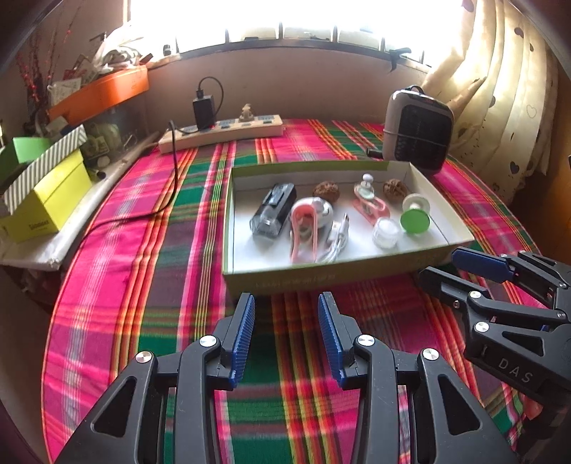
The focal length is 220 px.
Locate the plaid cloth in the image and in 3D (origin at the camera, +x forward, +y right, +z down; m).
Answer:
[150, 285], at (0.173, -0.125, 0.040)

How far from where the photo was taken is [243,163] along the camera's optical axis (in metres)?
0.314

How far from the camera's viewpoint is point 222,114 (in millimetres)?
507

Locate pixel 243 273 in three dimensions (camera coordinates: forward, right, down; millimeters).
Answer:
(142, -28, 21)

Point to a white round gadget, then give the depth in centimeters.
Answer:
(323, 212), 20.5 centimeters

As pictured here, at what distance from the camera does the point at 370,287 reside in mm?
175

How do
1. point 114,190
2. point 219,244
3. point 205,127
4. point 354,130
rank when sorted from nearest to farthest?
point 219,244, point 114,190, point 205,127, point 354,130

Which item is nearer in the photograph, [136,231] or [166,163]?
[136,231]

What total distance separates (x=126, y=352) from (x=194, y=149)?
0.368m

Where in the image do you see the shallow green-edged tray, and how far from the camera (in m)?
(331, 276), 0.160 m

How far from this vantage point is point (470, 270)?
128mm

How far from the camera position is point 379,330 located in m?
0.149

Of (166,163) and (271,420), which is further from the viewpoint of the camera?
(166,163)

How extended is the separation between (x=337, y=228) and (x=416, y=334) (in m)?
0.123

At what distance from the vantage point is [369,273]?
165 millimetres

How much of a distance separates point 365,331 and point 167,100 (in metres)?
0.665

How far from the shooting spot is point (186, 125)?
0.511m

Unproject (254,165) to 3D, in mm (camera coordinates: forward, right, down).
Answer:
(238, -35, -87)

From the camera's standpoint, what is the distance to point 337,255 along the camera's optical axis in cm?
19.1

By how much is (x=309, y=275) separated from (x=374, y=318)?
0.064 metres

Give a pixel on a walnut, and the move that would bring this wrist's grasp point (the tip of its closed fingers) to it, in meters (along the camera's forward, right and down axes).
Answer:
[327,190], offset (0.095, 0.044, -0.089)
